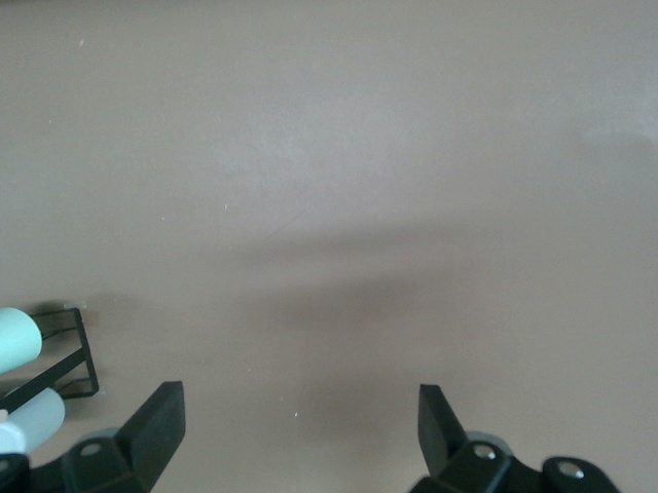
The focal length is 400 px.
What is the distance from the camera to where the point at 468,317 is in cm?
58.3

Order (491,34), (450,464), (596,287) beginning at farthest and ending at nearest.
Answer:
(596,287)
(491,34)
(450,464)

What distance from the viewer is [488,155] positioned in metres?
0.55

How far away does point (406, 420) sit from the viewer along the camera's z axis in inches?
23.83

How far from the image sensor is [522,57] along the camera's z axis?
52.9 cm

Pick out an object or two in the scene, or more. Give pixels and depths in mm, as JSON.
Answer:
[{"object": "mint cup", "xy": [16, 339], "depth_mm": 454}]

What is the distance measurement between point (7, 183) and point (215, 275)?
0.30 m

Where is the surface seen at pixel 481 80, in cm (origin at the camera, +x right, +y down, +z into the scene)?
(20.2, -22.6, 53.2)

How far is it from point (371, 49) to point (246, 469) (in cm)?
63.8

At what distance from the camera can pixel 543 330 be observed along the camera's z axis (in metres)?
0.59

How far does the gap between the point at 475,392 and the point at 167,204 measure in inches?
20.81

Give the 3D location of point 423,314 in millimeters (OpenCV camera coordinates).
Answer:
(133, 97, 580)

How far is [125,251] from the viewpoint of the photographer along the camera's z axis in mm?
552

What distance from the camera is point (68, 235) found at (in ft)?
1.79

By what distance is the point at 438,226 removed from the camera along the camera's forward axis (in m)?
0.56

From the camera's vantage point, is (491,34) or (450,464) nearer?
(450,464)

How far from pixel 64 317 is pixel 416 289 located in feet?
1.66

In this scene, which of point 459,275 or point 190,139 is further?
point 459,275
